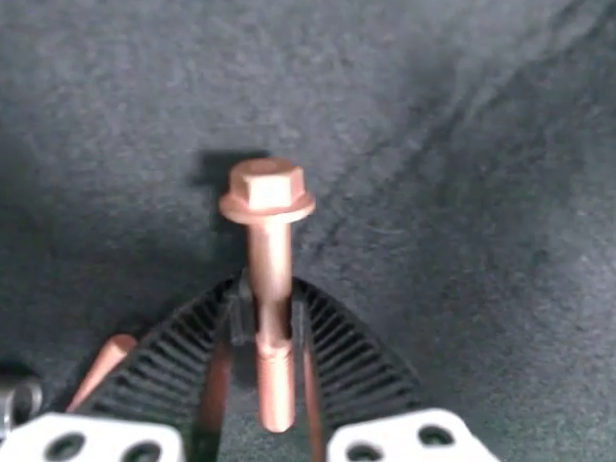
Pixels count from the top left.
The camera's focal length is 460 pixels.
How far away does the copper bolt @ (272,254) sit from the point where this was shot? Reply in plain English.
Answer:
Estimated at 0.105 meters.
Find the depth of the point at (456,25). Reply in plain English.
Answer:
0.085 meters from the camera.
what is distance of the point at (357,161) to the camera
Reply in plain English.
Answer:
0.096 meters.
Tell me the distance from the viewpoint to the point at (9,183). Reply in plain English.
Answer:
The depth is 0.101 meters.
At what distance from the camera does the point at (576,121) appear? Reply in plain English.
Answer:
I'd say 0.093 meters.
